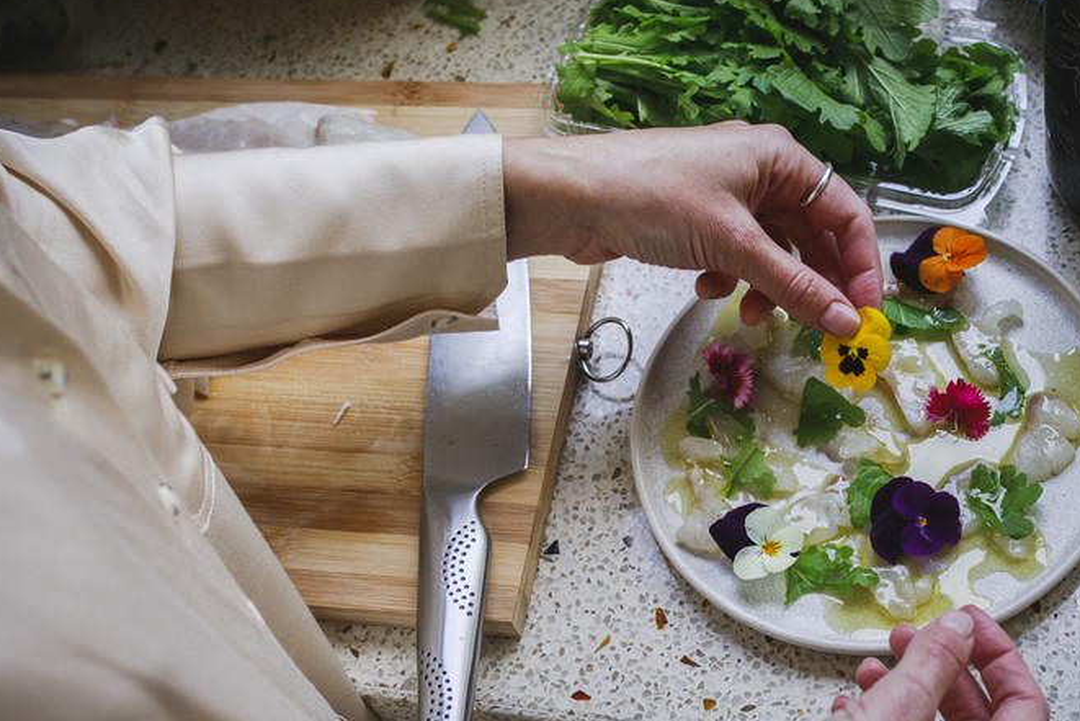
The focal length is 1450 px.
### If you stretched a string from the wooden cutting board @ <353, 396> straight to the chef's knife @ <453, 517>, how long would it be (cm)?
~9.9 centimetres

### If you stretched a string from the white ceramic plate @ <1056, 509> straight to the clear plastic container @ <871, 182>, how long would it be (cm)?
~20.1 centimetres

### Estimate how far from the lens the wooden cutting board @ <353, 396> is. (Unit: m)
~0.695 metres

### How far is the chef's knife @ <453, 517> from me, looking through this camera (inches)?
~25.1 inches

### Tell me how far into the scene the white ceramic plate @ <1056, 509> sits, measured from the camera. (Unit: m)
~0.625 metres

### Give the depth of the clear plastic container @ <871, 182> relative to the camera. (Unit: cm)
~72.2 centimetres

